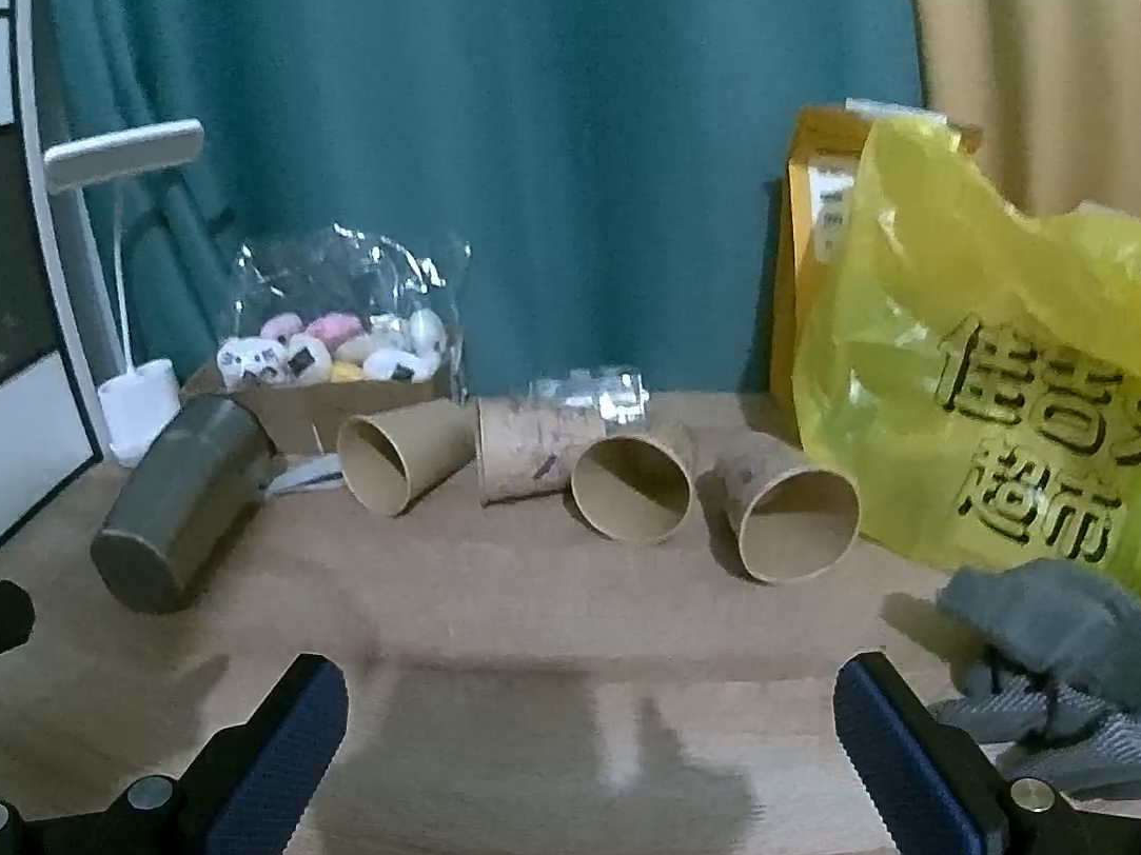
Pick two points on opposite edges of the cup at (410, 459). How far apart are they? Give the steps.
Actual size ~ 6.2 cm
Edge pixels: (400, 408), (418, 496)
Apparent size = sqrt((418 - 400)**2 + (496 - 408)**2) = 90 px
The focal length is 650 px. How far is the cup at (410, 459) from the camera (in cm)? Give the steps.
Distance = focal length * actual size / apparent size = 650 * 6.2 / 90 = 44.8 cm
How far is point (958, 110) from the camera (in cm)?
43.7
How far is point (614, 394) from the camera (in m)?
0.47
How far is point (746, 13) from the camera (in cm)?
40.8
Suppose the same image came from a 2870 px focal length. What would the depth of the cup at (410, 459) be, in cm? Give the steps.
Distance = focal length * actual size / apparent size = 2870 * 6.2 / 90 = 197.7 cm
